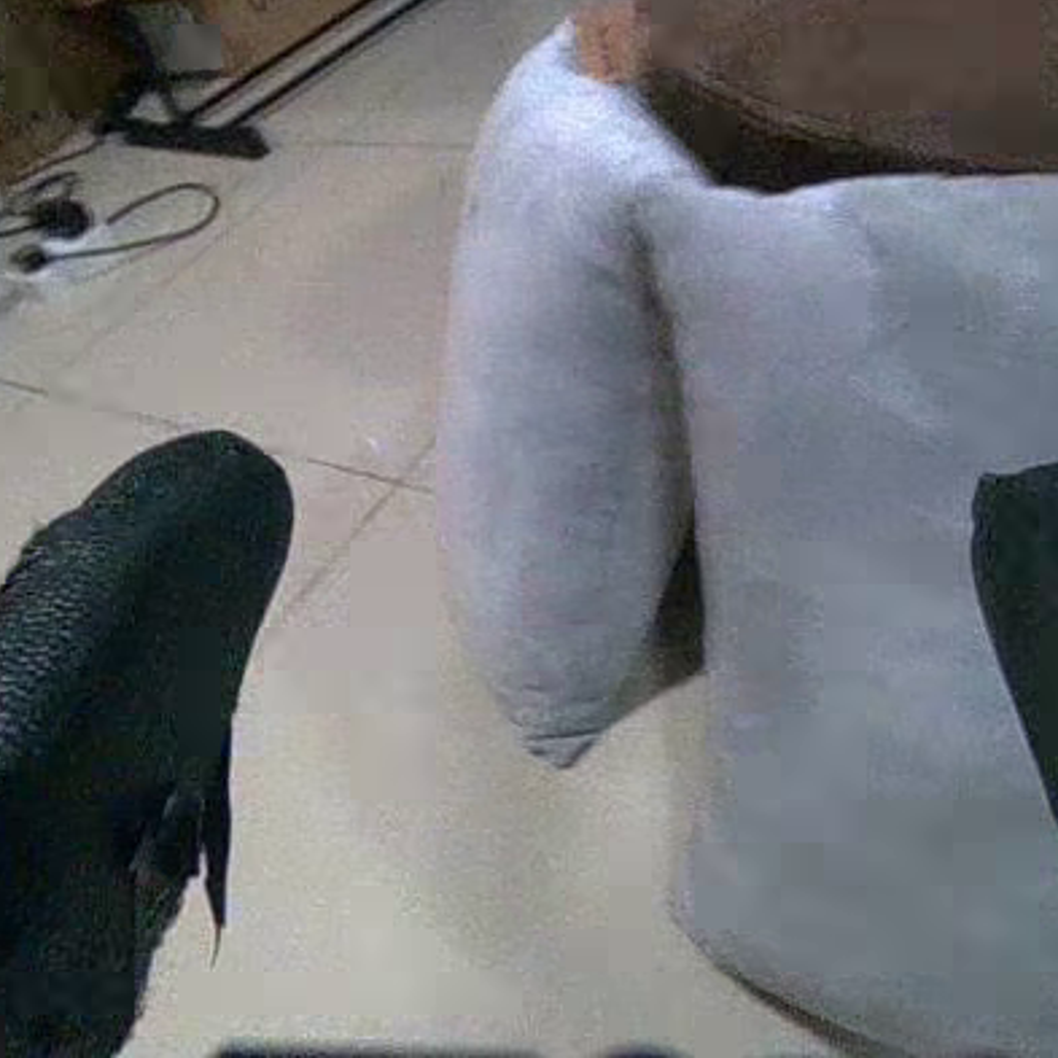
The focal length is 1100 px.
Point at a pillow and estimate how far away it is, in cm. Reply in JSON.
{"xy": [561, 440], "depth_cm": 59.0}
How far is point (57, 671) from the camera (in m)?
0.064
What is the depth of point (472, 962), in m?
0.623
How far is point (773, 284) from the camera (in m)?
0.418
